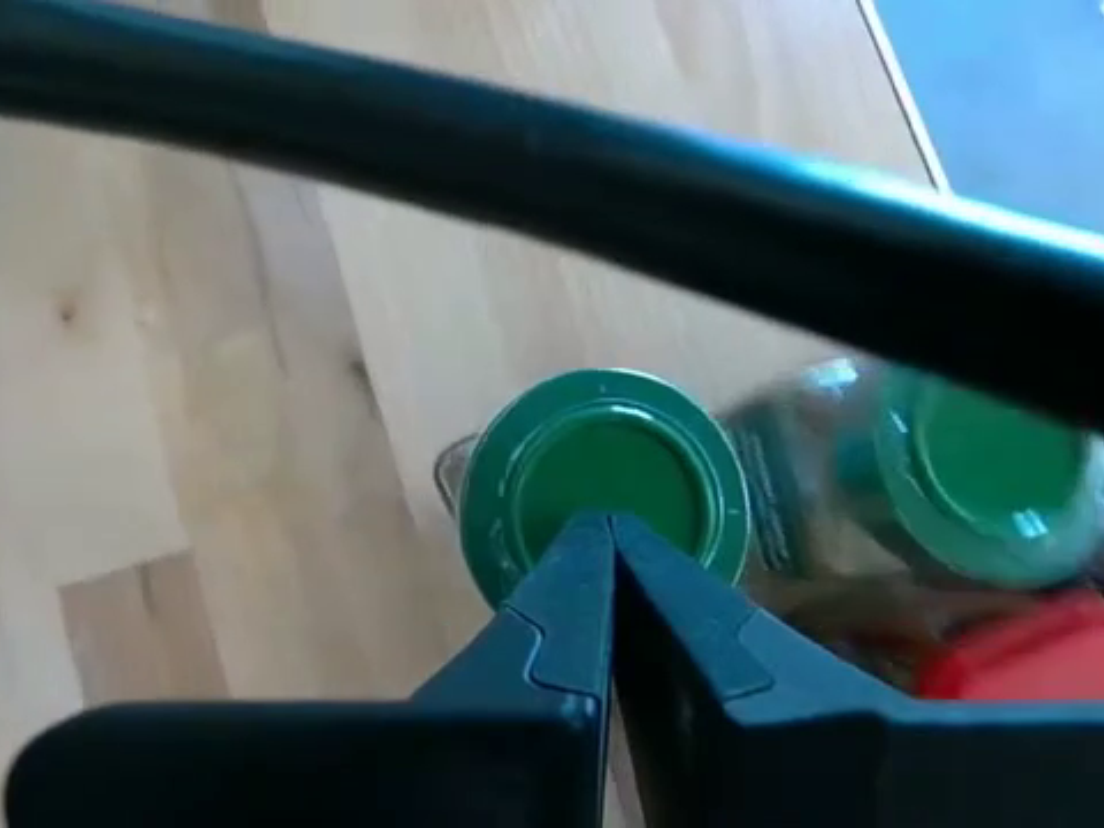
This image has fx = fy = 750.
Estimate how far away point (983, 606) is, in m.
0.147
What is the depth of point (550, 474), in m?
0.122
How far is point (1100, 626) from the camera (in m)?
0.137
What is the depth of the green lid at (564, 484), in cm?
12.5
